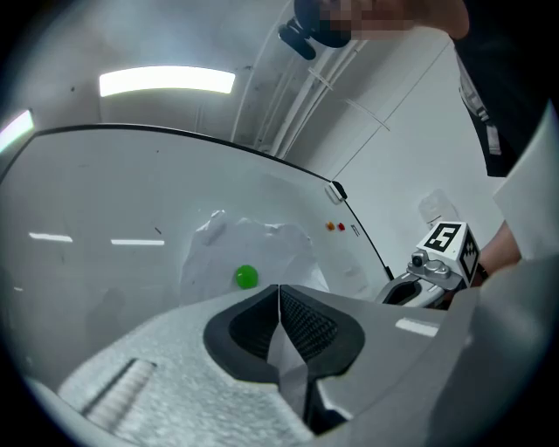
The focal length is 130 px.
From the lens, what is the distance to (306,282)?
0.21 m

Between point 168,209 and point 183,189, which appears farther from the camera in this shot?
point 183,189

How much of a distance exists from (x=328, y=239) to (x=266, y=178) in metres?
0.24

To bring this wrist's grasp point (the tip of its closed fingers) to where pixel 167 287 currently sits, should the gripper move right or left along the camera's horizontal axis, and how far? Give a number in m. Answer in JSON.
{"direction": "left", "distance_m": 0.126}

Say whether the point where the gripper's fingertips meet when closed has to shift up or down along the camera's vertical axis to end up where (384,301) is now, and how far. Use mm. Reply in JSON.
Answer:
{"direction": "down", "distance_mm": 63}

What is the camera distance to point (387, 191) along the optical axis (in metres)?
1.12

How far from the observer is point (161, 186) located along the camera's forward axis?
0.520 ft

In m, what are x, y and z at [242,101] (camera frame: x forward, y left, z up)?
(1.152, 0.419, 1.354)

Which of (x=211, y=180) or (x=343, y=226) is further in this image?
(x=343, y=226)

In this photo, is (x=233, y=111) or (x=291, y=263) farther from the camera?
(x=233, y=111)

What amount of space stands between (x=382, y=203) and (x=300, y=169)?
1176 millimetres

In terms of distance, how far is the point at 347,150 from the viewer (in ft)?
4.75

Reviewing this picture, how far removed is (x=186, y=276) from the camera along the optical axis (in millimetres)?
124

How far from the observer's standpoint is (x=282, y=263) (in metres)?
0.21

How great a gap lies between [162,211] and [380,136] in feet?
5.96

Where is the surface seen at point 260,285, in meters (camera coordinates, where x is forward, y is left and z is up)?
(0.168, 0.026, -0.088)

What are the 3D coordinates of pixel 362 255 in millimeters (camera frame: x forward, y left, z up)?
(443, -315, -128)

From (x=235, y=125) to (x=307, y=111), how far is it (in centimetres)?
89.5

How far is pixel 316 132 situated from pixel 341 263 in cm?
214.8

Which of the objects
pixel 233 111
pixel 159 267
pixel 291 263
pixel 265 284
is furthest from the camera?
pixel 233 111

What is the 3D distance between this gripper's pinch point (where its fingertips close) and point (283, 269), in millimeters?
98

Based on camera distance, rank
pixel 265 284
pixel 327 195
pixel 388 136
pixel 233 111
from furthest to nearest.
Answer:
pixel 233 111
pixel 388 136
pixel 327 195
pixel 265 284

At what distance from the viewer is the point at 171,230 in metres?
0.14

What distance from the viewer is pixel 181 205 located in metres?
0.17

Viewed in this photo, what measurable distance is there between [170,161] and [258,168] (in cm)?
21.3

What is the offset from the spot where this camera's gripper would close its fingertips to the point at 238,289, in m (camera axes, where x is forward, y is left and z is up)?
(0.040, 0.059, -0.031)

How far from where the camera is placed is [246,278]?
0.517ft
